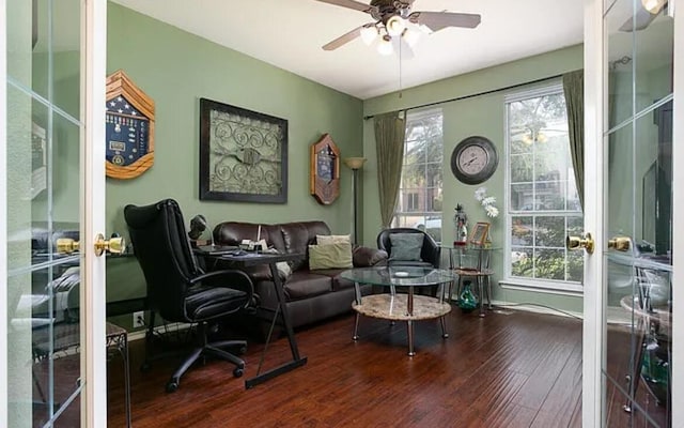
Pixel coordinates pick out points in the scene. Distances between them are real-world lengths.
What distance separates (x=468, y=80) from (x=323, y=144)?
2.03 meters

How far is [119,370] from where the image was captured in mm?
2480

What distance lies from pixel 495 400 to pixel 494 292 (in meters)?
2.50

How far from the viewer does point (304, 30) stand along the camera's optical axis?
358 centimetres

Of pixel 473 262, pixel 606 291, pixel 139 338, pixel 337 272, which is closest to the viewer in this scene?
pixel 606 291

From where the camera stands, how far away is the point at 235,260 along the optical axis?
2.33 meters

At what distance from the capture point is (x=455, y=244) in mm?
4387

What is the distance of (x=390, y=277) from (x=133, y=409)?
203 cm

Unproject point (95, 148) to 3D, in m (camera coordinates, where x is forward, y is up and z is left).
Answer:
(1.05, 0.19, 0.70)

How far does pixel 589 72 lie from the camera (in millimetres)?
1124

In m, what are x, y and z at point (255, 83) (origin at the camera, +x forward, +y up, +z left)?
(4.23, 1.49, 0.99)

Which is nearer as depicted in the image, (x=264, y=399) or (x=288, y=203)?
(x=264, y=399)

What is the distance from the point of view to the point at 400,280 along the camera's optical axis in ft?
9.96

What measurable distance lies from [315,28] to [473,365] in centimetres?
323

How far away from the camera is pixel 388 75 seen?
4.79 m

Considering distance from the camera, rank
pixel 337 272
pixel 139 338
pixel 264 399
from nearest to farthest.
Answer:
pixel 264 399
pixel 139 338
pixel 337 272

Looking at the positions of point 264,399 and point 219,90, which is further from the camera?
point 219,90

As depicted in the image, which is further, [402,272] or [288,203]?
[288,203]

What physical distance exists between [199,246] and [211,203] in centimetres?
81

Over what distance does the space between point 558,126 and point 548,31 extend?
1026 millimetres

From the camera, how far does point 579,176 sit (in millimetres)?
3736

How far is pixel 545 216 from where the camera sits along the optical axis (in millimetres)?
4156

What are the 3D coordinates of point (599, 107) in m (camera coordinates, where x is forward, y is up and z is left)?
(1.08, 0.31, -0.76)
